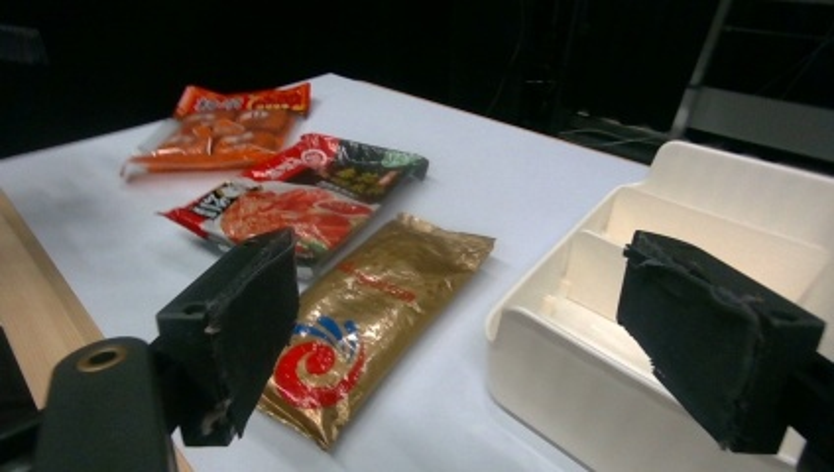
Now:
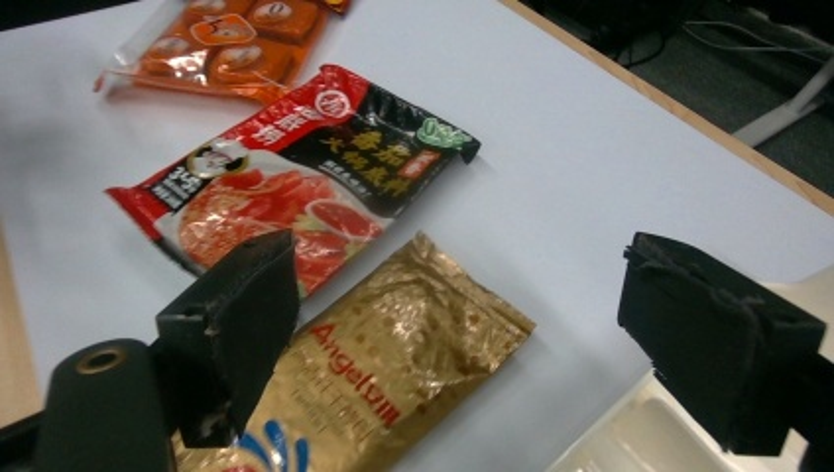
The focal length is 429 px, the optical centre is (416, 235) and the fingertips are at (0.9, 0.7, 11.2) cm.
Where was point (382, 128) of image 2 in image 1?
[355, 166]
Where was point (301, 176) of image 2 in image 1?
[304, 190]
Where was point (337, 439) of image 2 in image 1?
[374, 315]
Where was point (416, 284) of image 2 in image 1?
[405, 234]
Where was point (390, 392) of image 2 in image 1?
[405, 287]
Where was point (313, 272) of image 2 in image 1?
[330, 235]
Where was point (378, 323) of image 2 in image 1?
[386, 255]
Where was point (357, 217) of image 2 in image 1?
[352, 206]
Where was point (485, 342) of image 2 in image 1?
[463, 256]
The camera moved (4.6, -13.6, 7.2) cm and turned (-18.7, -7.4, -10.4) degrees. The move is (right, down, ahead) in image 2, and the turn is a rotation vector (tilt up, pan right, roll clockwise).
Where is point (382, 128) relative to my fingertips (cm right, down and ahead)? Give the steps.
Match in image 1: (355, 166)
Lens distortion: small
Without the rotation = (355, 166) rotated by (18.7, 7.4, 10.4) degrees = (436, 4)
Disparity in y = 4 - 128 = -124 px
Pixels from centre = 4 - 235 = -231 px
Depth = (focal length × move down - pixels from centre × move ahead) / disparity = (429 × (-13.6) - (-231) × 7.2) / (-124) = (-5834.4 - (-1663.2)) / (-124) = -4171.2 / (-124) = 33.6 cm
Right of the camera = (x - centre x) × depth / focal length = (382 - 416) × 33.6 / 429 = -2.7 cm
Down from the camera = (y - centre y) × depth / focal length = (128 - 235) × 33.6 / 429 = -8.4 cm
From the fingertips = (right, down, depth) - fingertips = (-2.7, -8.4, 33.6) - (0.9, 0.7, 11.2) = (-3.6, -9.1, 22.4) cm
Is that point where the fingertips would close? no
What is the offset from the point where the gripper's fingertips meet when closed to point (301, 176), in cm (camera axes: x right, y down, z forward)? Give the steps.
Match in image 1: (304, 190)
Lens distortion: small
Without the rotation = (304, 190) rotated by (18.7, 7.4, 10.4) degrees = (378, 25)
Disparity in y = 25 - 176 = -151 px
Pixels from centre = 25 - 235 = -210 px
Depth = (focal length × move down - pixels from centre × move ahead) / disparity = (429 × (-13.6) - (-210) × 7.2) / (-151) = (-5834.4 - (-1512)) / (-151) = -4322.4 / (-151) = 28.6 cm
Right of the camera = (x - centre x) × depth / focal length = (301 - 416) × 28.6 / 429 = -7.7 cm
Down from the camera = (y - centre y) × depth / focal length = (176 - 235) × 28.6 / 429 = -3.9 cm
From the fingertips = (right, down, depth) - fingertips = (-7.7, -3.9, 28.6) - (0.9, 0.7, 11.2) = (-8.6, -4.6, 17.4) cm
Is that point where the fingertips would close? no
